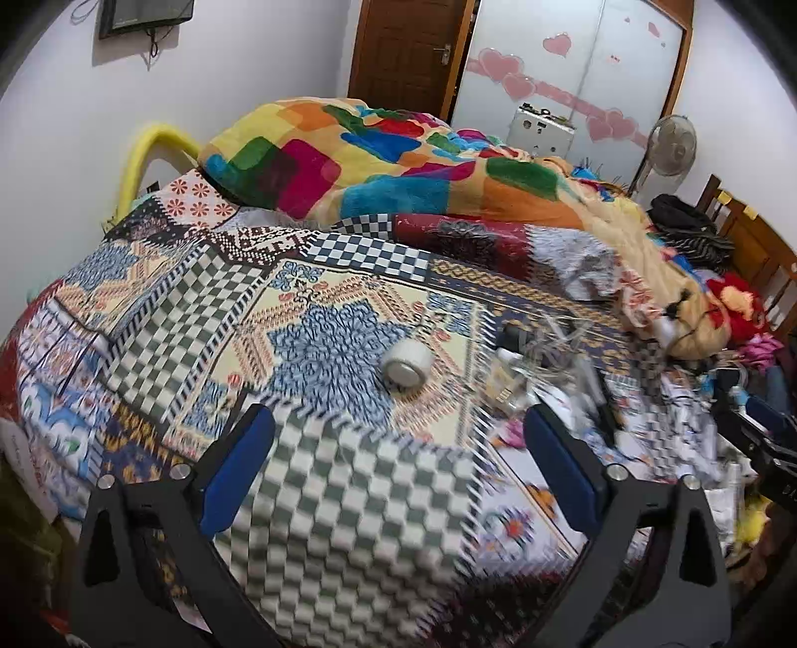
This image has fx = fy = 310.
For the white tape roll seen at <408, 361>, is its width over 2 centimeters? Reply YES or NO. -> YES
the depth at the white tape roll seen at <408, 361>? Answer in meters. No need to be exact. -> 0.23 meters
